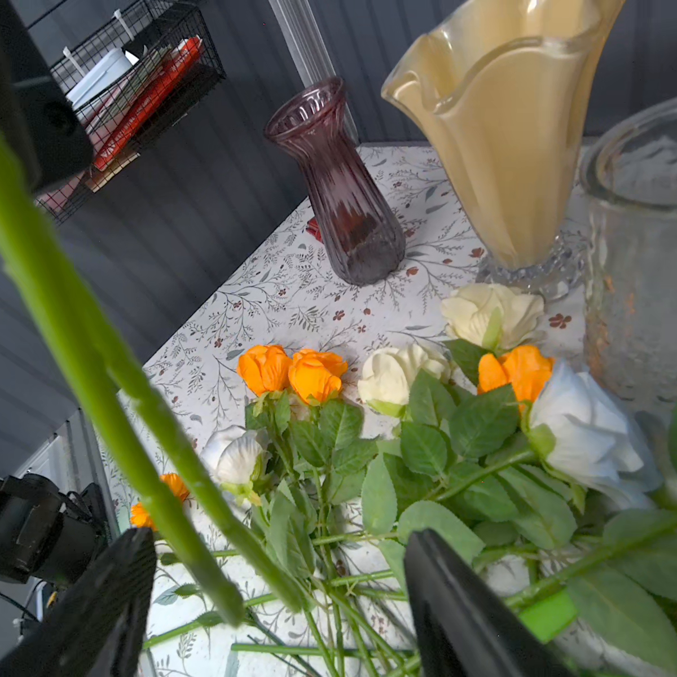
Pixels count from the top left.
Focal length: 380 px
Looking through the camera, which side of the purple vase located at 357,221 does the white rose located at 493,313 sit on, right or left?
(A) right
(B) left

A

Turned a quarter turn counterclockwise, would the purple vase located at 357,221 sit above the white rose located at 493,313 in the picture?
(A) no
(B) yes

A

In OpenGL-style texture coordinates with v = 0 at the bottom of the image, which has the greater v, the cream wavy vase located at 489,80 or the white rose located at 493,313?
(A) the cream wavy vase
(B) the white rose

A

From the camera's perspective, should a hand pushing the cream wavy vase located at 489,80 sideways toward the gripper start on its left or right side?
(A) right
(B) left

A

If the arm drove the camera straight at either of the purple vase located at 357,221 or the cream wavy vase located at 489,80 at the same speed, which would leave less time to stop before impact?
(A) the purple vase
(B) the cream wavy vase

B

